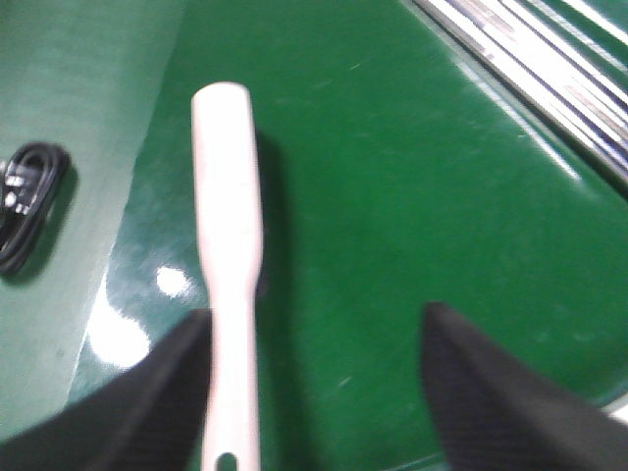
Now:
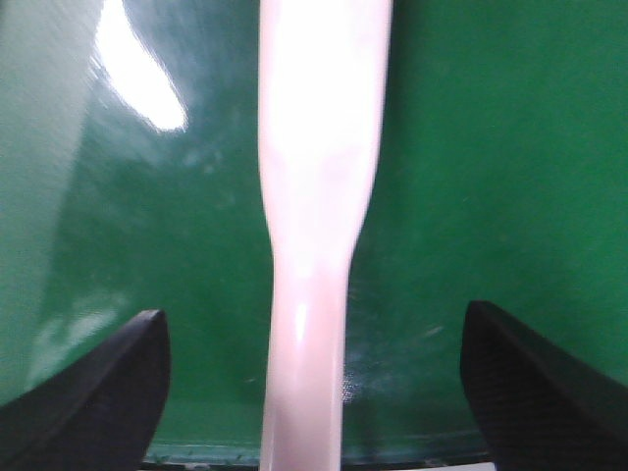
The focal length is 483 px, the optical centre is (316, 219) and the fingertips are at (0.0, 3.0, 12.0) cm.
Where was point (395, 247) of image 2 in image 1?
[304, 323]
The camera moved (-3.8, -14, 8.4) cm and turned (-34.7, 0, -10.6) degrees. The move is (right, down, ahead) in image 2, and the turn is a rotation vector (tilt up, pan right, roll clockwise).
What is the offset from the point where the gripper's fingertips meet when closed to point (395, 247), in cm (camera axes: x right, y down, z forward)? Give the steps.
In image 1: (304, 323)
Lens distortion: small
With the camera's turn undone = (304, 323) rotated by (34.7, 0, 10.6) degrees = (312, 16)
Parallax in y = 16 - 247 = -231 px
Pixels from centre = 16 - 219 = -203 px
Depth = (focal length * move down - pixels from centre * move ahead) / parallax = (483 * (-14) - (-203) * 8.4) / (-231) = (-6762 - (-1705.2)) / (-231) = -5056.8 / (-231) = 21.9 cm
Right of the camera = (x - centre x) * depth / focal length = (395 - 316) * 21.9 / 483 = 3.6 cm
Down from the camera = (y - centre y) * depth / focal length = (247 - 219) * 21.9 / 483 = 1.3 cm
Offset = (right, down, depth) - fingertips = (3.6, 1.3, 21.9) - (0.0, 3.0, 12.0) = (3.6, -1.7, 9.9) cm
Would the fingertips close on that exact spot? no
